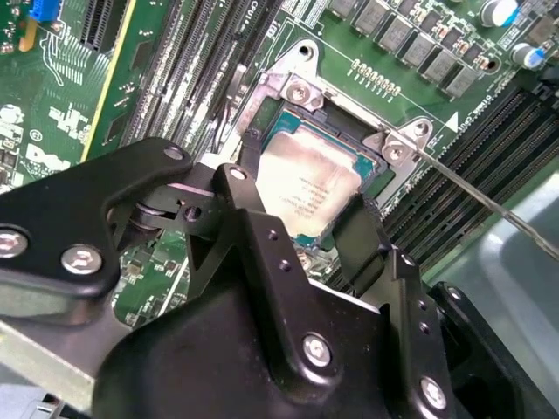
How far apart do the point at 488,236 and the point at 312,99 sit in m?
0.110

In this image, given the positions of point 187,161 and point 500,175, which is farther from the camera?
point 500,175

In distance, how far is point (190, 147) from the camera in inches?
5.79

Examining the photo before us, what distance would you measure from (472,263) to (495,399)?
3.56 inches

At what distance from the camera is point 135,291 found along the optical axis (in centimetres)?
19.9

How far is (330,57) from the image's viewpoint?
0.128 m

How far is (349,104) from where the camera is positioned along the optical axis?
5.23 inches

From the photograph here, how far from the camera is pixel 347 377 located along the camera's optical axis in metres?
0.069

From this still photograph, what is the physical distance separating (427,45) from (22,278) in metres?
0.131

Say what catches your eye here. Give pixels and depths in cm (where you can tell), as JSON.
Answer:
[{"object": "thin wire lever", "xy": [488, 202]}, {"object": "cpu", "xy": [307, 185], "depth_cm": 14.8}]

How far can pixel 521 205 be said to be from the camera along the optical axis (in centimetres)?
15.8

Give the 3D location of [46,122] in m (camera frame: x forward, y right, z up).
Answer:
(0.146, -0.098, 0.036)

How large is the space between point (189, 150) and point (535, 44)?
5.38 inches

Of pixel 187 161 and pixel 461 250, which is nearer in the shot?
pixel 187 161

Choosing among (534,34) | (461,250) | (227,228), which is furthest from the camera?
(461,250)

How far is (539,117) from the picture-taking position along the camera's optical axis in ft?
0.439

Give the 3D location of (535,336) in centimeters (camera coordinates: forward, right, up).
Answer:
(12.9, 9.7, -4.9)

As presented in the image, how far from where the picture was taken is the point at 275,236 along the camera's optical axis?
3.37 inches
